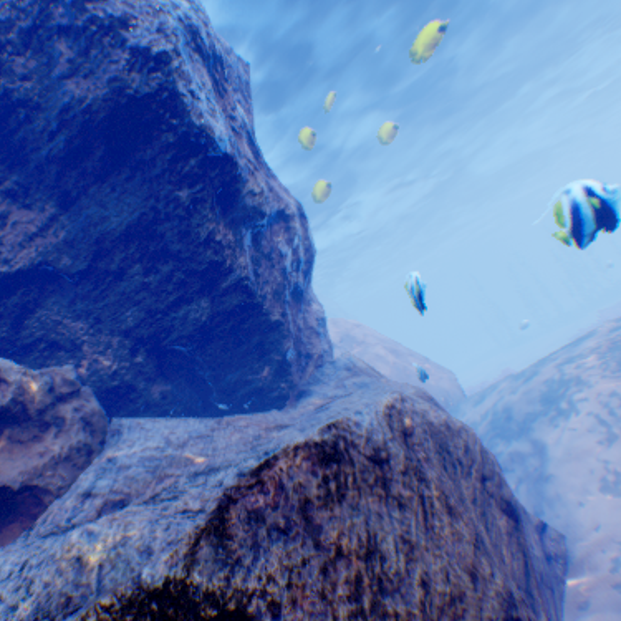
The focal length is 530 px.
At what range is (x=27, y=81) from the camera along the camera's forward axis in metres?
4.71

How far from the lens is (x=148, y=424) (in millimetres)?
4931

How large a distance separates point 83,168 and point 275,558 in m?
4.38

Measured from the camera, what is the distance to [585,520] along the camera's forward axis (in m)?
7.85

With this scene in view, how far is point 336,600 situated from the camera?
229 centimetres

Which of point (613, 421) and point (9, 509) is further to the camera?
point (613, 421)

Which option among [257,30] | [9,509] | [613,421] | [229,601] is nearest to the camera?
[229,601]

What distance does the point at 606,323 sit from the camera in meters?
12.6

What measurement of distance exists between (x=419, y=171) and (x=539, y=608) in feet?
103

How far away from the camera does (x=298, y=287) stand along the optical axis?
7.26 metres

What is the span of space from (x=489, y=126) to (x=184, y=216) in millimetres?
31568

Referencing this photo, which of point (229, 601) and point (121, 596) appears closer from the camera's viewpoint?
point (121, 596)

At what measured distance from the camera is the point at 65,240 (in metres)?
5.27

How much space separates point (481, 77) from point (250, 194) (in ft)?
76.9

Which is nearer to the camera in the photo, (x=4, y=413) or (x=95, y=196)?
(x=4, y=413)

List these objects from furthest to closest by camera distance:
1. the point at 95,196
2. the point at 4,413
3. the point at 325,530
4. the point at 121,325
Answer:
the point at 121,325 → the point at 95,196 → the point at 4,413 → the point at 325,530

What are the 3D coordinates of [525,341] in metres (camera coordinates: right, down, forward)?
(16.71, 2.57, 45.81)

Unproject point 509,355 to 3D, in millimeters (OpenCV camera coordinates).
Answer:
(14137, 3335, 41825)

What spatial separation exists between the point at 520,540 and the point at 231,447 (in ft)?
9.02

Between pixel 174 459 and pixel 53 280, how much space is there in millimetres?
2737

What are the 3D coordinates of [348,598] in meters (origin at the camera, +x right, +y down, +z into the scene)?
(0.15, 1.25, 2.34)

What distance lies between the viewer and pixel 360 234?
40.2 metres

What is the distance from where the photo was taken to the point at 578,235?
5.76m
